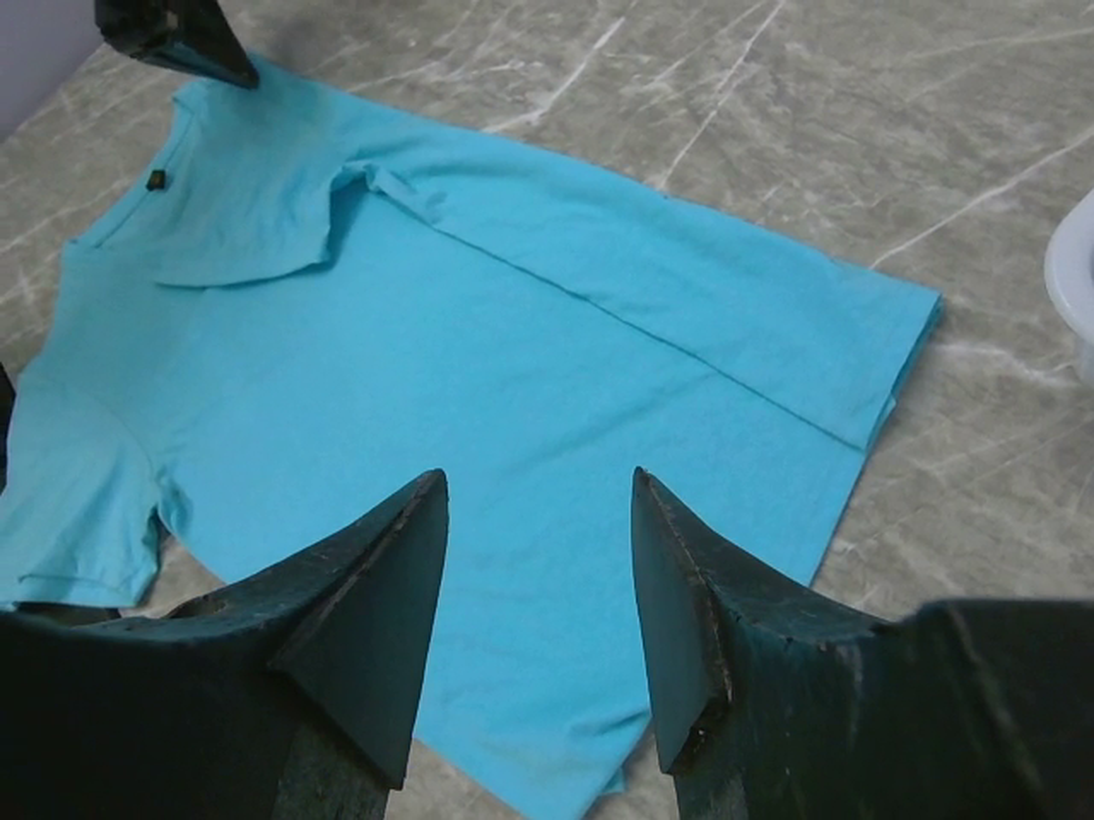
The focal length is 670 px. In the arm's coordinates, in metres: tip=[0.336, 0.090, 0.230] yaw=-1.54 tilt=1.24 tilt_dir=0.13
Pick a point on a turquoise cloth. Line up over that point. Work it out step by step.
Turquoise cloth: pixel (363, 294)
Spot straight below the gripper: (675, 581)
Offset right in the picture ~ -0.203 m
Offset up in the picture ~ 0.197 m
Picture right, in the arm's axes = (cos(yaw), sin(yaw)) = (cos(-1.54), sin(-1.54)) = (0.031, -1.000)
Picture up, in the arm's axes = (-sin(yaw), cos(yaw)) = (1.000, 0.031)
Move = offset right * picture right + offset up * picture up = -0.203 * (0.031, -1.000) + 0.197 * (1.000, 0.031) = (0.191, 0.209) m
Goal = tip + move = (0.336, 0.090) + (0.191, 0.209) = (0.527, 0.299) m
Distance to move = sqrt(0.191**2 + 0.209**2) = 0.283 m
Lined up to begin with (within 0.02 m)? 0.283 >= 0.02, so no
